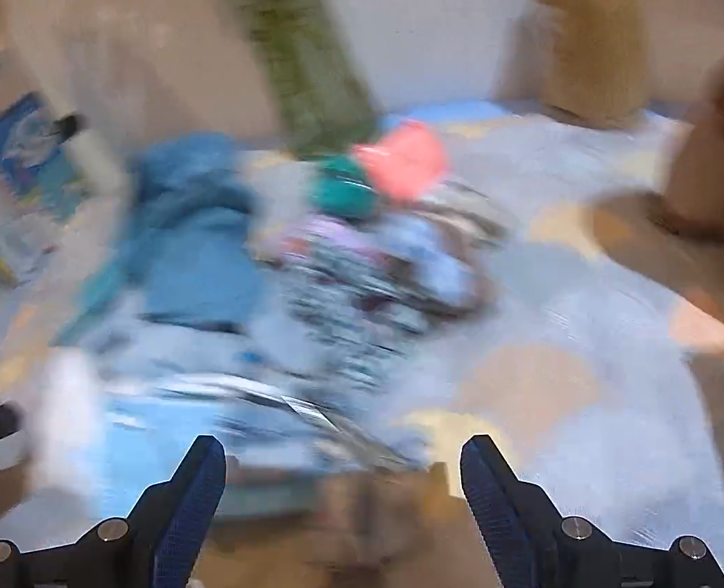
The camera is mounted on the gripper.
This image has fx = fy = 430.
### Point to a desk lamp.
Not in frame

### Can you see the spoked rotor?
No

### Is there a blue garment in view?
Yes

